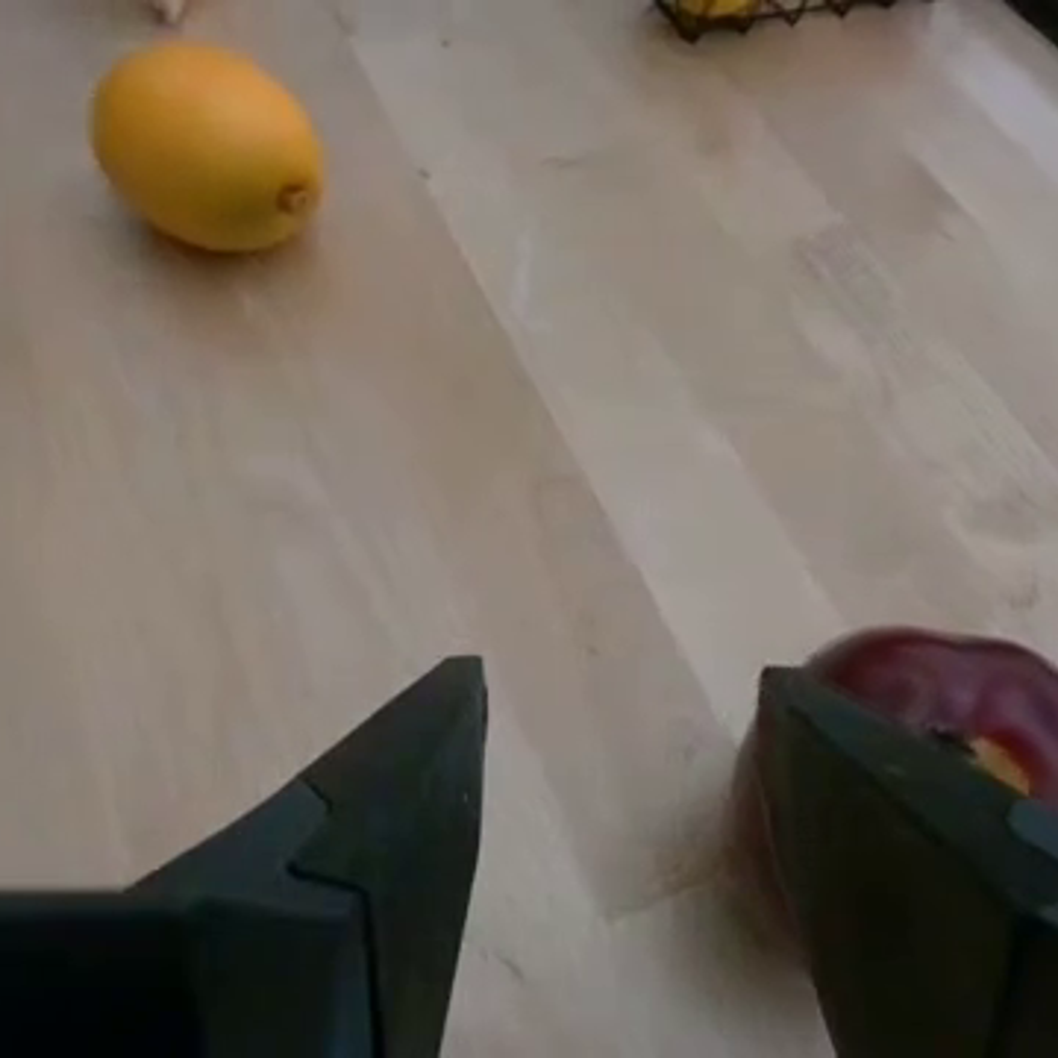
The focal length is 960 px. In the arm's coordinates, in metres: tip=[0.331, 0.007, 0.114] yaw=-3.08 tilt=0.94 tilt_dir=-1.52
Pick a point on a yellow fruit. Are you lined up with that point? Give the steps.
Yellow fruit: at (204, 142)
Going straight down, the gripper lands at: (581, 919)
Offset right in the picture ≈ -0.107 m
Offset up in the picture ≈ 0.202 m
Picture right, in the arm's axes = (cos(yaw), sin(yaw)) = (cos(-3.08), sin(-3.08)) = (-0.998, -0.062)
Picture up, in the arm's axes = (-sin(yaw), cos(yaw)) = (0.062, -0.998)
Move = offset right * picture right + offset up * picture up = -0.107 * (-0.998, -0.062) + 0.202 * (0.062, -0.998) = (0.119, -0.195) m
Target = tip + move = (0.331, 0.007) + (0.119, -0.195) = (0.450, -0.188) m
Length of the move = sqrt(0.119^2 + (-0.195)^2) = 0.228 m
Lined up (within 0.02 m)? 0.228 >= 0.02, so no
